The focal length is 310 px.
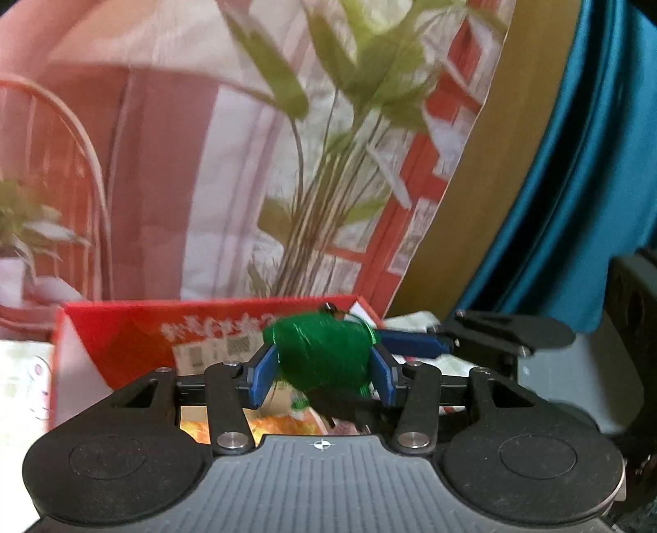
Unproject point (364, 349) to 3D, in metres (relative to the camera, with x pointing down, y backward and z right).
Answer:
(0.035, -0.137, 0.019)

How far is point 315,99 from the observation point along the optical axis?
1.082 feet

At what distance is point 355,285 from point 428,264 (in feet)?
0.583

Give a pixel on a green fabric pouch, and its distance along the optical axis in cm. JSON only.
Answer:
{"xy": [322, 353], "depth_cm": 13.2}

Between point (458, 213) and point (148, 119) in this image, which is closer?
point (148, 119)

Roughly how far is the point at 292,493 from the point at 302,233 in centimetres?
40.9

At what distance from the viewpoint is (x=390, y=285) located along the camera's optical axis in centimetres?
57.1

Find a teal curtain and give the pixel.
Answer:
[575, 164]

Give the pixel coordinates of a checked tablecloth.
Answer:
[21, 390]

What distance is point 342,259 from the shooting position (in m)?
0.495

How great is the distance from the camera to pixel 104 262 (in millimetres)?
344

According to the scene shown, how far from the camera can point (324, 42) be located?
0.938 ft

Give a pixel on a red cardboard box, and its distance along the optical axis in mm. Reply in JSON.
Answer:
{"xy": [123, 340], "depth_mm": 227}

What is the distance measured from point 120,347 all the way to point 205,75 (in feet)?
0.976

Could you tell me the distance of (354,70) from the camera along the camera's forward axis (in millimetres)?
320

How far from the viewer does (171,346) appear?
0.257 meters

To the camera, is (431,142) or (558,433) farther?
(431,142)

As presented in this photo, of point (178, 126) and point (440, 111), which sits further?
point (440, 111)

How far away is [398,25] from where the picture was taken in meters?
0.292

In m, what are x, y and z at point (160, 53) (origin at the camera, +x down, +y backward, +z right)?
(-0.242, -0.229, -0.177)

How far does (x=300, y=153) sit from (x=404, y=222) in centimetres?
22.3
